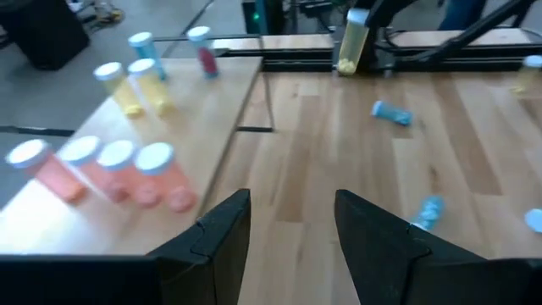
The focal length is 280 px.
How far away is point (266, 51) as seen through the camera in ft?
2.216

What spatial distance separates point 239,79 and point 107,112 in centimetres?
17.4

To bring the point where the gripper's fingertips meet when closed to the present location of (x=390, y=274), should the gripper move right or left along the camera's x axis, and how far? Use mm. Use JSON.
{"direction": "right", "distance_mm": 19}

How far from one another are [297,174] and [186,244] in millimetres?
373

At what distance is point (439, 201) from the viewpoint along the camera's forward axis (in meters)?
0.362

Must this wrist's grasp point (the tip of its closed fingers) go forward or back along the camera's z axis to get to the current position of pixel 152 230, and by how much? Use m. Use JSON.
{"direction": "forward", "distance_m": 0.115}

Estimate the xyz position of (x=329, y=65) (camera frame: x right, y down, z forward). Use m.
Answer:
(0.124, -0.197, 0.605)

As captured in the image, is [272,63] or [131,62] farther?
[131,62]

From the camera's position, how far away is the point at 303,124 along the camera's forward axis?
506 mm

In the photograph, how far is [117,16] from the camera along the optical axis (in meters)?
3.472

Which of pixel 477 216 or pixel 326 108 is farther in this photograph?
pixel 326 108

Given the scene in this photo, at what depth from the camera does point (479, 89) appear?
20.28 inches

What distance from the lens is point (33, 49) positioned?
260.8 centimetres

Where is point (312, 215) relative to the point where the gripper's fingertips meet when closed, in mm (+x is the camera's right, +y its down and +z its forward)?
(44, 65, 269)

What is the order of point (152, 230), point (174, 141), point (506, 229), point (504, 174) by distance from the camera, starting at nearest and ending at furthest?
point (152, 230), point (174, 141), point (506, 229), point (504, 174)

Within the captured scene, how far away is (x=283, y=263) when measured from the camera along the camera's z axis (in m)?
0.338

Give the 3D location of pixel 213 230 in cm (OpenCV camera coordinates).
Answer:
(-1.5, 1.9, 7.0)

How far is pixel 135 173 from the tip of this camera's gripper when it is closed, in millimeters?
153

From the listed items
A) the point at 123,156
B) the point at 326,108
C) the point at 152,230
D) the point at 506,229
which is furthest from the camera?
the point at 326,108

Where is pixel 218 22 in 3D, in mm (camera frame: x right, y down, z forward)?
(-630, -1521, 3141)

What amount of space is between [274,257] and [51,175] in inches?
9.78

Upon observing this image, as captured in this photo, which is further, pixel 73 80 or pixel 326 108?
pixel 73 80

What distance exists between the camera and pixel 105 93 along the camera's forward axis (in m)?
2.308

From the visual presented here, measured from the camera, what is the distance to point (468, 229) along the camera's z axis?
0.339m

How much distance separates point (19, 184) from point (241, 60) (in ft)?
6.572

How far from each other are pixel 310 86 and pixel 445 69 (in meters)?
0.278

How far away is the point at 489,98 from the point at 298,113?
34.8 cm
